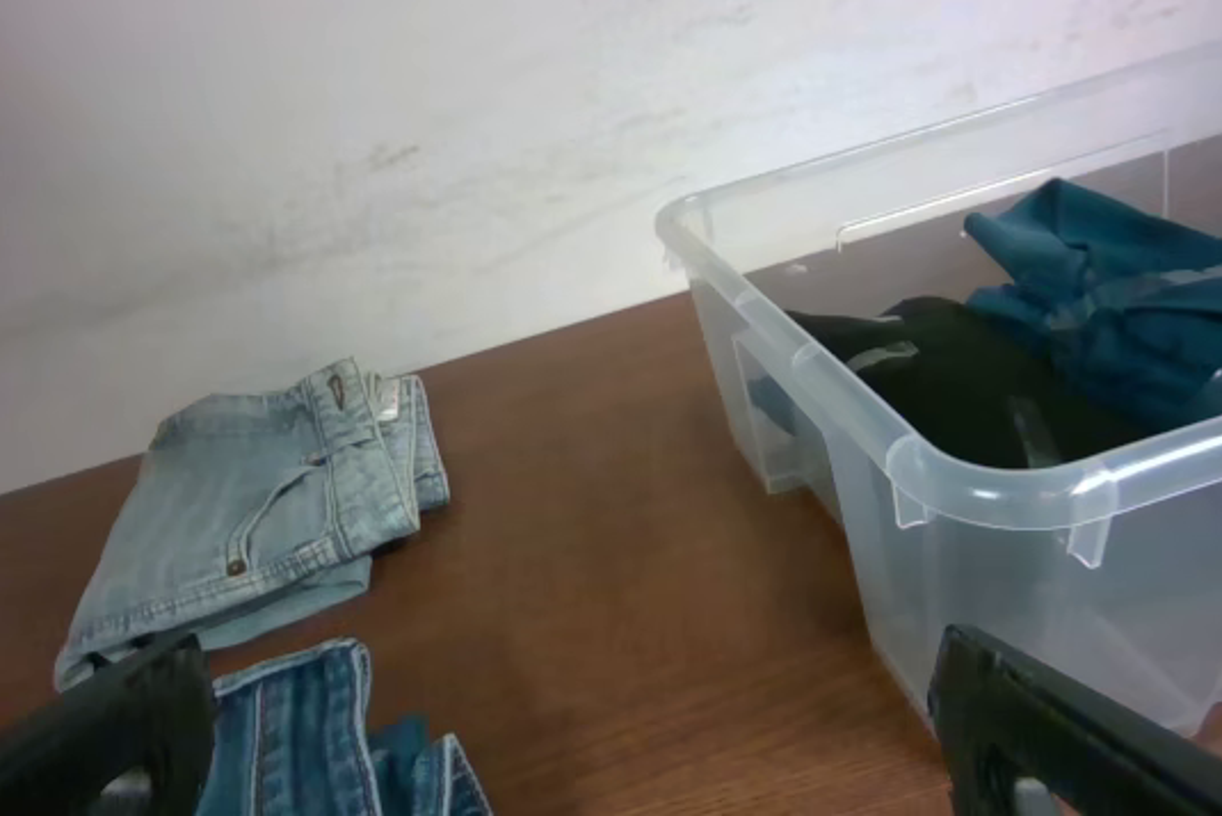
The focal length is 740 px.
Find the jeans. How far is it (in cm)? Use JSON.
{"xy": [293, 476], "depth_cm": 47.0}
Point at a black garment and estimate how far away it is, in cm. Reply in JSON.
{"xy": [978, 394], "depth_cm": 29.4}
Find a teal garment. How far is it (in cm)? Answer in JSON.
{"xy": [1161, 323], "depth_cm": 29.2}
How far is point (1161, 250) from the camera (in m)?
0.334
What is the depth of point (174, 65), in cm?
51.3
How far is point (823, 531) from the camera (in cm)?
35.2
